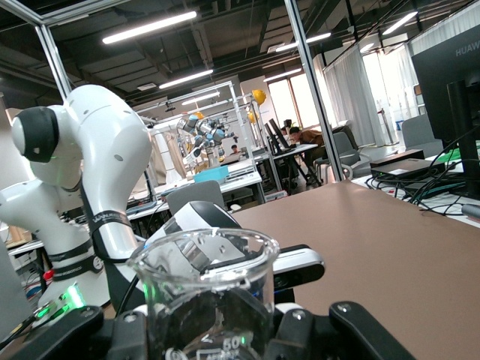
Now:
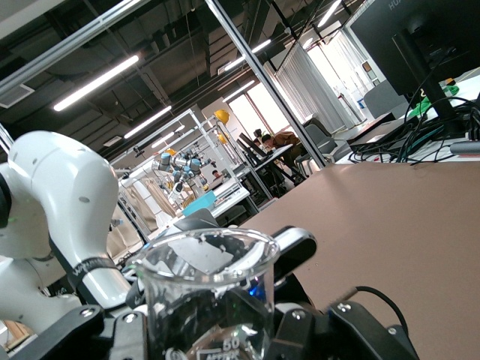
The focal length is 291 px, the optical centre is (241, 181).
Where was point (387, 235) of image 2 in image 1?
[374, 267]
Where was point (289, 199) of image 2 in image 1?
[298, 200]
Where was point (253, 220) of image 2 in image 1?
[257, 210]
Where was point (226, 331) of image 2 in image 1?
moved
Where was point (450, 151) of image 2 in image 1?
[461, 210]
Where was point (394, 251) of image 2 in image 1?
[374, 284]
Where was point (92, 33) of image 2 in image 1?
out of view
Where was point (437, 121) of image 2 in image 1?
[460, 177]
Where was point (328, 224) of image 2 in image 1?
[325, 238]
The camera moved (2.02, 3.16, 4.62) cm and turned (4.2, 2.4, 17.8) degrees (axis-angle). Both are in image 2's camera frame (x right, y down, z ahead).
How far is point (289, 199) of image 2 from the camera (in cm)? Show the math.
Match in image 1: (298, 200)
Lens distortion: small
With the camera's turn undone = (298, 200) rotated by (-4.2, -2.4, -17.8) degrees = (292, 205)
Shift in y = 205 - 199 = 6 px, too small to triangulate
Estimated depth ≈ 128.0 cm
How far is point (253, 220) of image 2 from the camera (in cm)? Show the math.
Match in image 1: (257, 210)
Lens distortion: small
With the camera's turn undone = (257, 210) rotated by (-4.2, -2.4, -17.8) degrees = (257, 227)
Shift in y = 227 - 220 = 7 px, too small to triangulate
Estimated depth ≈ 133.1 cm
